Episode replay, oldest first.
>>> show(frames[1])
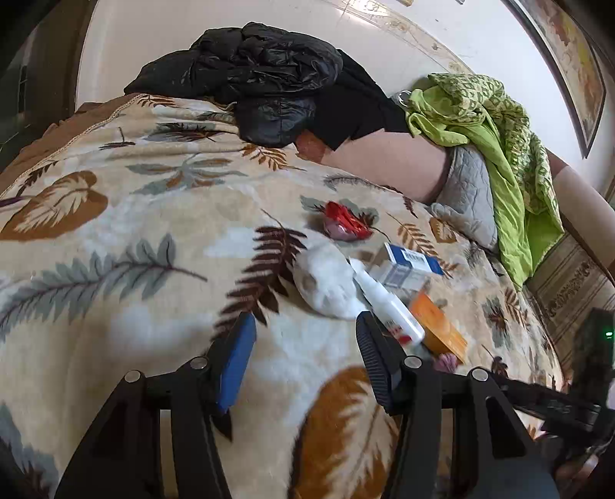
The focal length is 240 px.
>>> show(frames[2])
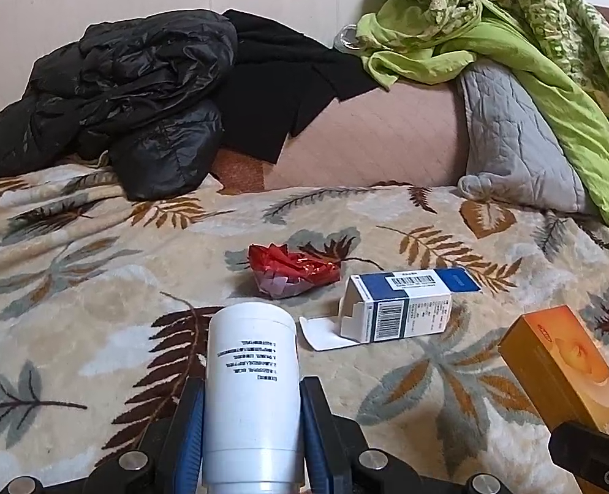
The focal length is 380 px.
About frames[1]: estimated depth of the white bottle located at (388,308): 224 mm
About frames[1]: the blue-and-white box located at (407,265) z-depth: 275 mm
